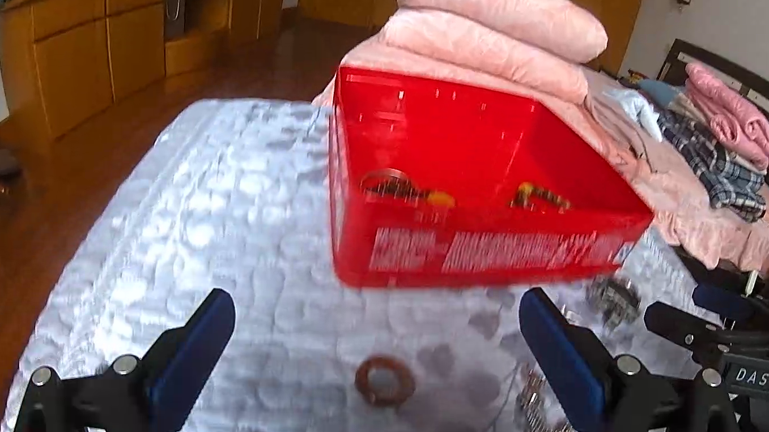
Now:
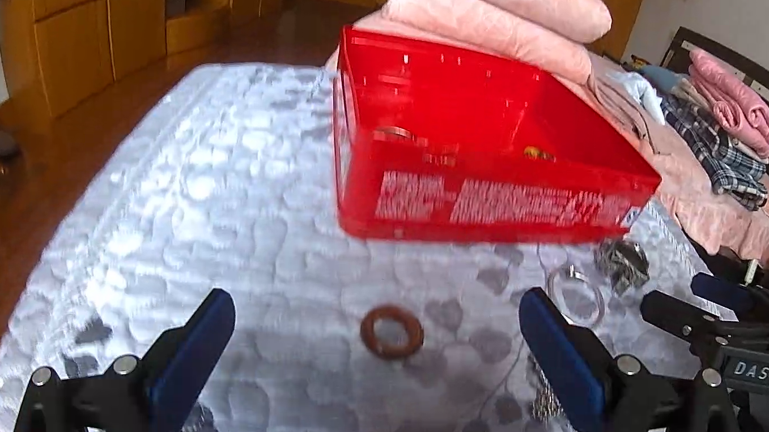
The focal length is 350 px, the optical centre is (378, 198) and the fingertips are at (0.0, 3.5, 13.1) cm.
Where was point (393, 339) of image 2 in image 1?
[386, 388]
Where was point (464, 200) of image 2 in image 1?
[456, 251]
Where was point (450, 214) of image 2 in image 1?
[442, 264]
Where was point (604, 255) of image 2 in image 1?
[596, 291]
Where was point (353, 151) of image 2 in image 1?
[346, 205]
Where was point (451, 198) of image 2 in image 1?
[442, 250]
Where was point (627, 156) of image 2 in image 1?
[619, 192]
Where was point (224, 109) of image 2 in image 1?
[221, 150]
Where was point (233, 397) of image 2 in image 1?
out of view
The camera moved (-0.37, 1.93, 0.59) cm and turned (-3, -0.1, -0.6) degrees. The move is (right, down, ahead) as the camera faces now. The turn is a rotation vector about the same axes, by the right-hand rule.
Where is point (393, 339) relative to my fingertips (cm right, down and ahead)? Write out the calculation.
In image 1: (386, 388)
Lens distortion: too large to triangulate
Estimated depth ~ 15.7 cm
Right of the camera ~ 0.7 cm
Down from the camera ~ 6.7 cm
Offset = (right, down, depth) - fingertips = (0.7, 6.7, 15.7) - (0.0, 3.5, 13.1) = (0.7, 3.2, 2.6) cm
Would closing now pinch that exact spot? no
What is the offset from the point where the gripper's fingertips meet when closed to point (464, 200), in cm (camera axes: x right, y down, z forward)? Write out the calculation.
In image 1: (456, 251)
Lens distortion: small
Corrected for the turn = (456, 251) rotated by (3, 0.1, 0.6) degrees = (456, 233)
Shift in y = 233 - 200 = 33 px
Pixels from centre = 233 - 198 = 35 px
Depth = (focal length * move down - pixels from centre * move ahead) / shift = (350 * 1.93 - 35 * 0.59) / 33 = (675.5 - 20.65) / 33 = 654.85 / 33 = 19.8 cm
Right of the camera = (x - centre x) * depth / focal length = (464 - 378) * 19.8 / 350 = 4.9 cm
Down from the camera = (y - centre y) * depth / focal length = (200 - 198) * 19.8 / 350 = 0.1 cm
Offset = (right, down, depth) - fingertips = (4.9, 0.1, 19.8) - (0.0, 3.5, 13.1) = (4.9, -3.4, 6.7) cm
Would closing now pinch that exact spot? no
